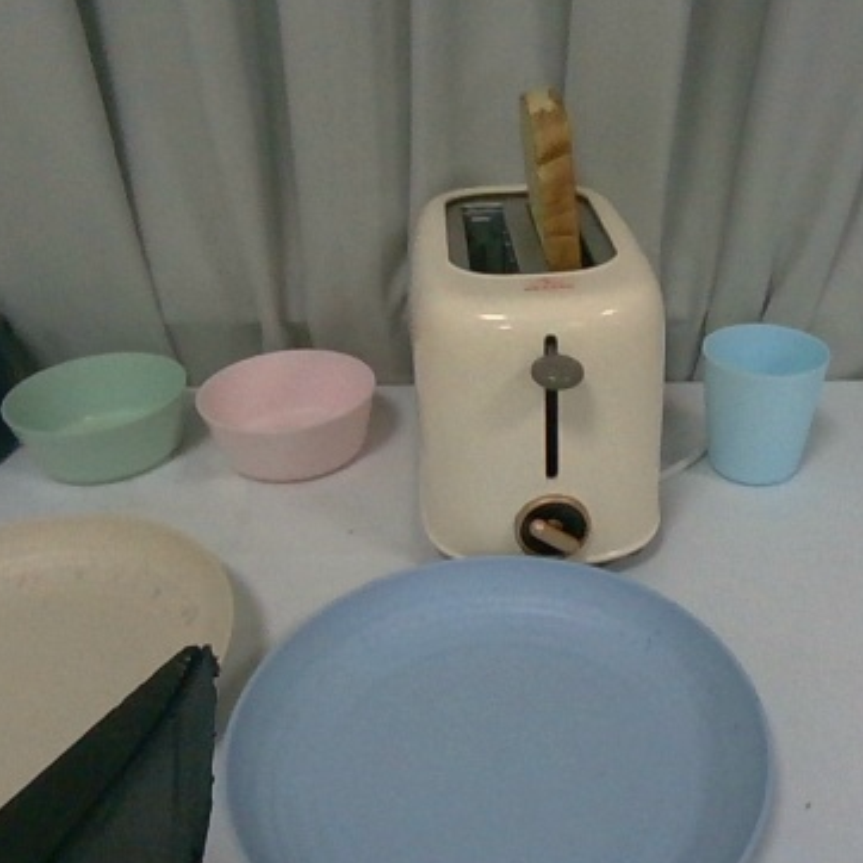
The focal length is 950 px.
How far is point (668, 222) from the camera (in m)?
0.639
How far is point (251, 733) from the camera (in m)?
0.404
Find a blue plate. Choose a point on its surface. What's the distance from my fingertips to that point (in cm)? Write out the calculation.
Where the fingertips would meet: pixel (561, 651), depth ≈ 10.0 cm
Blue plate: pixel (499, 773), depth ≈ 40.3 cm
Ahead = object depth - fingertip depth = 40.3 - 10.0 = 30.3 cm
Right of the fingertips ≈ -0.3 cm
Down from the fingertips ≈ 12.0 cm
Straight-line distance = √(ahead² + right² + down²) = √(30.3² + (-0.3)² + 12.0²) = 32.6 cm
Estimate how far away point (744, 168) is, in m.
0.615
